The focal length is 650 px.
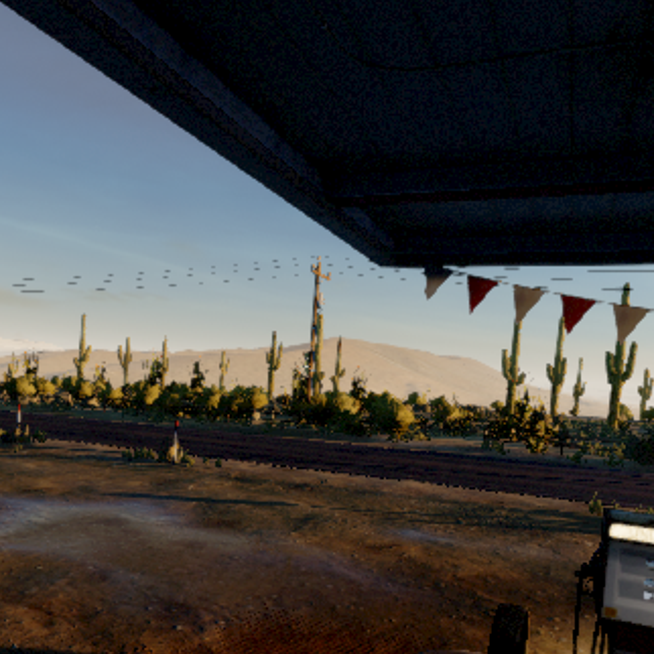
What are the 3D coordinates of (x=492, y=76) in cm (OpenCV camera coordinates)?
(89, -135, 398)

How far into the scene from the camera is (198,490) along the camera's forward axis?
13.2 metres

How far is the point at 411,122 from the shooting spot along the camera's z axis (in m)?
4.66

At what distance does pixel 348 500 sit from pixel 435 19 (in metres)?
11.0

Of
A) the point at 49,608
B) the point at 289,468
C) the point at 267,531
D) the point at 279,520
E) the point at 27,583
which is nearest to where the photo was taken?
the point at 49,608

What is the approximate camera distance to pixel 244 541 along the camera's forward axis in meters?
9.56

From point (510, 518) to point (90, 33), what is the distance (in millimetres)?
11477

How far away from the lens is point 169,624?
6.07m

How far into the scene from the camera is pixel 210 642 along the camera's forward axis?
5.74m

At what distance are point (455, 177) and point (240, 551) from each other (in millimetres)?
6065

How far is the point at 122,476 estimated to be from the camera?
14419 mm

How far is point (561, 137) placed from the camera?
4.80 m

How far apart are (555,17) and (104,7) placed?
6.83 feet

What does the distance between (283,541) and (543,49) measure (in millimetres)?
7853

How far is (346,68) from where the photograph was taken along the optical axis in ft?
12.9

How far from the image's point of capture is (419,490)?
14.8m

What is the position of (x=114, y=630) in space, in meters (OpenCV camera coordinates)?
(-2.06, 2.95, 5.77)

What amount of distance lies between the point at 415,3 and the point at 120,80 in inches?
58.3

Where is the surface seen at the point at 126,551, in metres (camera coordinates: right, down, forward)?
(-2.80, 3.15, 8.48)

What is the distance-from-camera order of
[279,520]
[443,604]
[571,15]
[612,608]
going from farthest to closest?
[279,520]
[443,604]
[612,608]
[571,15]

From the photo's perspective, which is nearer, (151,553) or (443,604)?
(443,604)

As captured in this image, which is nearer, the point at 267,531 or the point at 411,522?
the point at 267,531

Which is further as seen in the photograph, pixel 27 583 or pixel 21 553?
pixel 21 553
